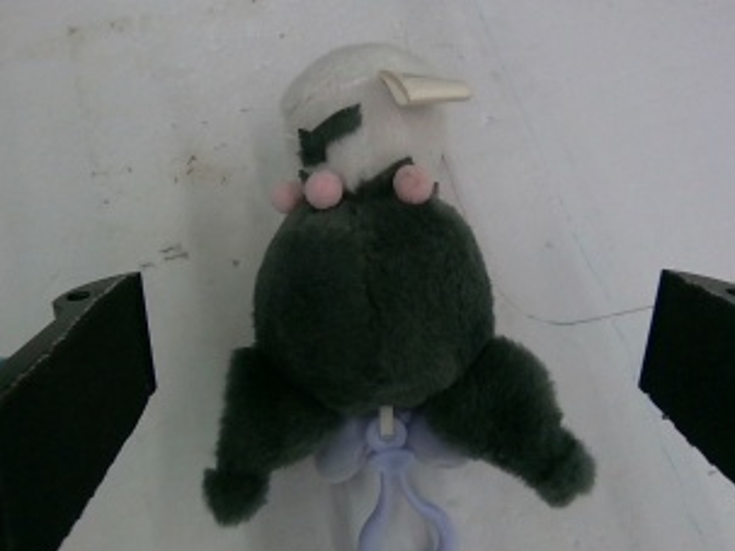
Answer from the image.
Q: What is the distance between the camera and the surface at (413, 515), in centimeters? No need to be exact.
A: About 16 centimeters.
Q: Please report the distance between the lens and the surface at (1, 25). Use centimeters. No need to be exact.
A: About 19 centimeters.
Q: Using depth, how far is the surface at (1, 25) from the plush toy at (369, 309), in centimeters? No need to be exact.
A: About 19 centimeters.
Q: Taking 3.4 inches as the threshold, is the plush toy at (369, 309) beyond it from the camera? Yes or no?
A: Yes.
